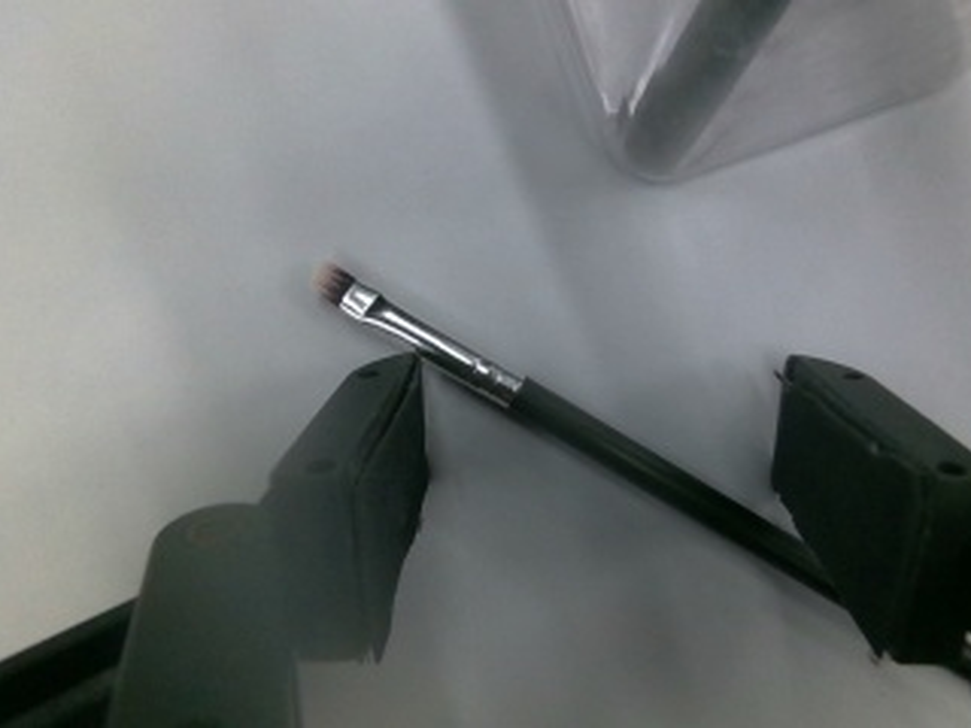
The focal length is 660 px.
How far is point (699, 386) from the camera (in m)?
0.106
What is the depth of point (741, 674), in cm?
10.8
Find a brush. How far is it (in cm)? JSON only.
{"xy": [517, 395], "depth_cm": 10.4}
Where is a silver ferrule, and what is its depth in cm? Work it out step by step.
Location: (365, 307)
Edge pixels: (348, 295), (514, 394)
Apparent size = √((514 - 348)² + (394 - 295)²) = 193 px
True size ≈ 3.1 cm
Depth = focal length · true size / apparent size = 660 · 3.1 / 193 = 10.6 cm
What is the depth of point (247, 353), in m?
0.106
